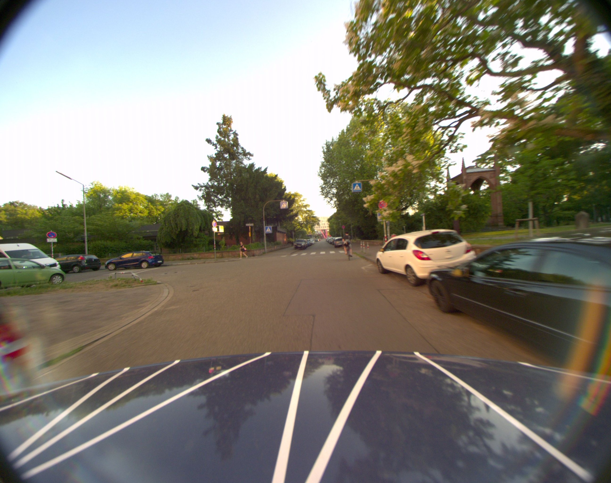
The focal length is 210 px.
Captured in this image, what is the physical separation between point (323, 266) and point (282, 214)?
972 inches

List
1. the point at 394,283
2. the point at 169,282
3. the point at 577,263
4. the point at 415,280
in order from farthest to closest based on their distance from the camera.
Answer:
the point at 169,282
the point at 394,283
the point at 415,280
the point at 577,263

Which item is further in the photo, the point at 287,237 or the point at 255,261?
the point at 287,237

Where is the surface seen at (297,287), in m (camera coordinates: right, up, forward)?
(-0.32, -1.49, 7.38)

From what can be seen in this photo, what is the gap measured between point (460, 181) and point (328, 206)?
21161 mm

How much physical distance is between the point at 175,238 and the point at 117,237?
1001 centimetres

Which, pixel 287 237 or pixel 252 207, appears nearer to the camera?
pixel 252 207

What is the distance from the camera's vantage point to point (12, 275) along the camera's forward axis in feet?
31.3

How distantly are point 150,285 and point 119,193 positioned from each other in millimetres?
70284

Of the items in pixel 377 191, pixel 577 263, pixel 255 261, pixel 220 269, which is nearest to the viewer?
pixel 577 263

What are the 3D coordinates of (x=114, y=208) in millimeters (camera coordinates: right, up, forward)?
(-43056, 7893, 48035)

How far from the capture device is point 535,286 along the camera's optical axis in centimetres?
229

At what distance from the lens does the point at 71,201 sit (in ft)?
204

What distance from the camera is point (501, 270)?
2829mm

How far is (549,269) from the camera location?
223 cm

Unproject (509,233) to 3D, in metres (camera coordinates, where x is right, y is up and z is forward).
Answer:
(25.09, 1.32, 26.61)

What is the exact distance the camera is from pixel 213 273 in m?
12.6

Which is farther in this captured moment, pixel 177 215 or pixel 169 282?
pixel 177 215

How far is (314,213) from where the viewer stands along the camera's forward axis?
2294 inches

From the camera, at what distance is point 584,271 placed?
190cm

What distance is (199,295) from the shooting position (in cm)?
752

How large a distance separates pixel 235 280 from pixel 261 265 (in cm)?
488

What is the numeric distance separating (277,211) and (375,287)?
23.8m
